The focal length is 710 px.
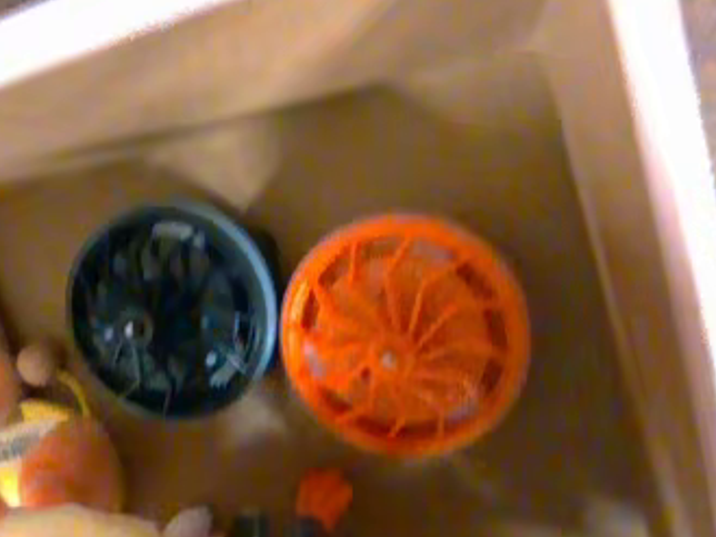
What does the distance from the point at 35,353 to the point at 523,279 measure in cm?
12.8

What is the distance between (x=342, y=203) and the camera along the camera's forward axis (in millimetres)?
170

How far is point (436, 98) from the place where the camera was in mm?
163

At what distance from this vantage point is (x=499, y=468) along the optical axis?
170 mm

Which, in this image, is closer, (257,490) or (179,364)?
(179,364)

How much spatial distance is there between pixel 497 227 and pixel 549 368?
3.4 cm

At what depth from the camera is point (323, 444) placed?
0.579ft

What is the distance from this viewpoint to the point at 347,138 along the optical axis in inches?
6.61

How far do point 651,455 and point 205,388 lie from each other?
0.098 m

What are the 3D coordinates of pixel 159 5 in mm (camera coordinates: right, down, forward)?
(-22, -29, 77)

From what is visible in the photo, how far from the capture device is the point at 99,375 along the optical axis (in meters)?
0.161

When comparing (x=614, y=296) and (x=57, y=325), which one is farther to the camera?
(x=57, y=325)

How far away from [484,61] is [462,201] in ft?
0.099

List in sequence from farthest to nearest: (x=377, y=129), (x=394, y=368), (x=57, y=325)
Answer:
(x=57, y=325) → (x=377, y=129) → (x=394, y=368)

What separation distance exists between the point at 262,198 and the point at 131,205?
3.6cm

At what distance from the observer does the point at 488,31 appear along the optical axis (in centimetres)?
13.8

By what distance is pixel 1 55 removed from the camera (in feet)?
0.268

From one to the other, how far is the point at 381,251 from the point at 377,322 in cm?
1.5

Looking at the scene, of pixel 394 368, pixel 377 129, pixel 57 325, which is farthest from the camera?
pixel 57 325

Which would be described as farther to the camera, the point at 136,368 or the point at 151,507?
the point at 151,507

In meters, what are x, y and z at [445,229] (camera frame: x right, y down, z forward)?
(0.017, -0.007, 0.142)

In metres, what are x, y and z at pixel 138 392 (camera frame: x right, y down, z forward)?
(-0.051, 0.029, 0.159)

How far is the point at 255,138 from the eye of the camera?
17.2cm
